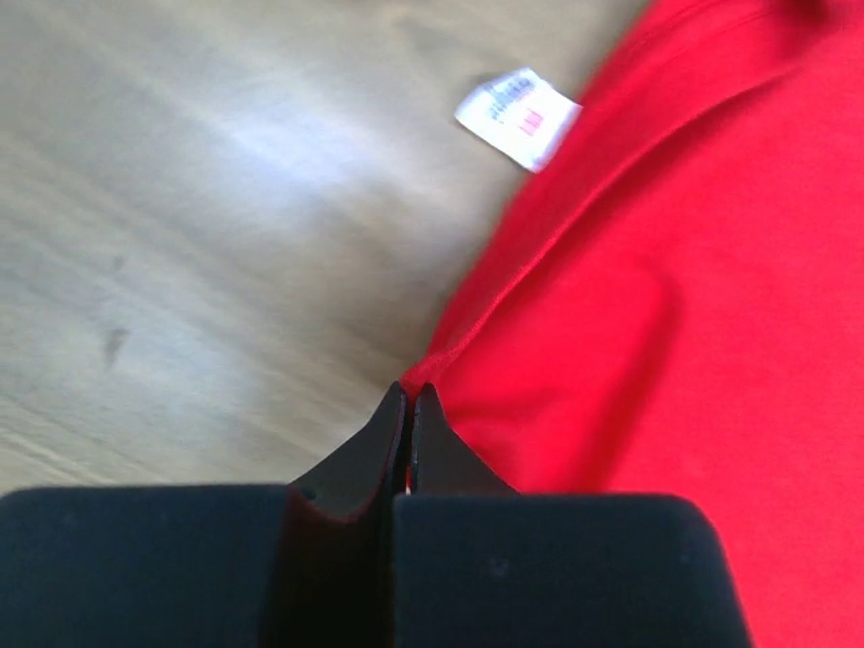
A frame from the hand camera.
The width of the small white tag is 31 mm.
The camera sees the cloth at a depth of 183 mm.
